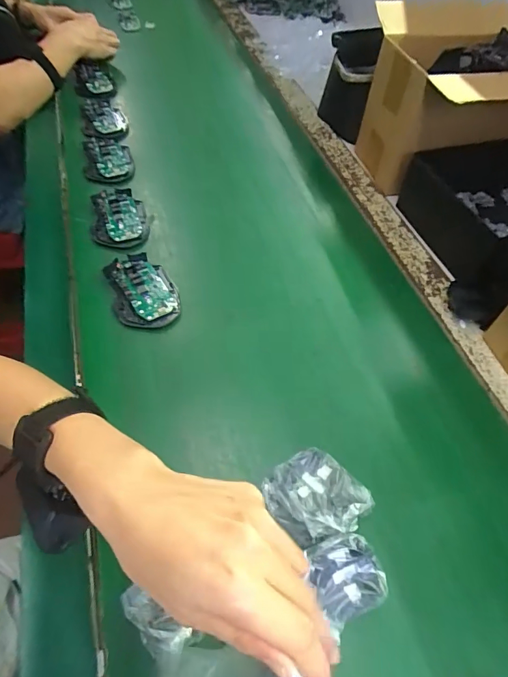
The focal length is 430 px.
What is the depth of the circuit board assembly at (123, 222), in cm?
60.1
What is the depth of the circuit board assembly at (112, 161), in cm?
69.6
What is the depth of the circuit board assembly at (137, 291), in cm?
52.0
